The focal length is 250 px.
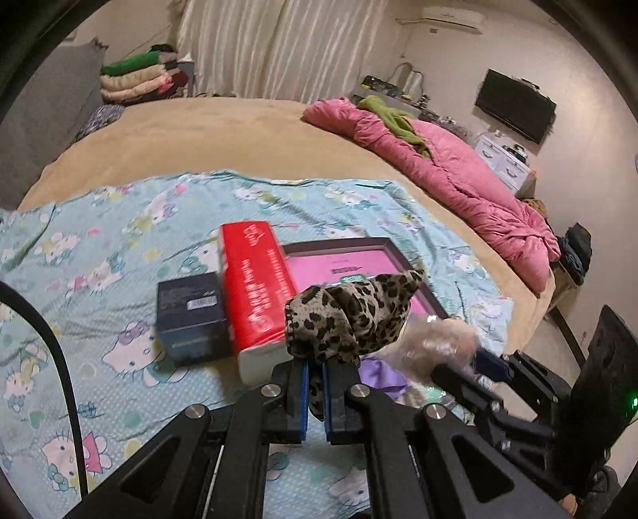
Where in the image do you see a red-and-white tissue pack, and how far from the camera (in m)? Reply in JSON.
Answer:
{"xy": [255, 292], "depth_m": 0.229}

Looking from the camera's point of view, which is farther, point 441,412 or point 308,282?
point 308,282

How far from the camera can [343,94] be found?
2502 mm

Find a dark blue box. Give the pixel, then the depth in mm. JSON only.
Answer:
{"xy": [191, 319], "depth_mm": 215}

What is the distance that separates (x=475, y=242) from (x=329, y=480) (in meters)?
0.73

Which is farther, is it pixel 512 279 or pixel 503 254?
pixel 503 254

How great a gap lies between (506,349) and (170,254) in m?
0.65

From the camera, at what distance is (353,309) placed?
9.8 cm

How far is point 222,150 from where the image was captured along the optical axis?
0.61m

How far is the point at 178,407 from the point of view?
0.20m

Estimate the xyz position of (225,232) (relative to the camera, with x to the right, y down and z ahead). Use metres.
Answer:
(-0.111, -0.057, 0.280)

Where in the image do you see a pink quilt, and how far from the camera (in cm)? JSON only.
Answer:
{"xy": [459, 179], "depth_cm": 75.5}

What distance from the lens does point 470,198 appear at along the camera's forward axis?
684 millimetres

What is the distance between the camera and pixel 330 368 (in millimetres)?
91

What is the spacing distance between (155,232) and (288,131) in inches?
29.26

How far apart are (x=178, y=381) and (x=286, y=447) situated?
0.450ft

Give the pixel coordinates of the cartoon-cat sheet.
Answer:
[99, 256]

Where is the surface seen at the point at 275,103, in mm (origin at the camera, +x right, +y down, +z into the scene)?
(-265, -1124, 1261)

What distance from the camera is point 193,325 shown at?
21.2cm

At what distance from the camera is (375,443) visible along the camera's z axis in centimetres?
5.4

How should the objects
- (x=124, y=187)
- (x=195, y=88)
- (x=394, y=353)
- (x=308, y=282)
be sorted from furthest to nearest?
(x=195, y=88) > (x=124, y=187) > (x=308, y=282) > (x=394, y=353)
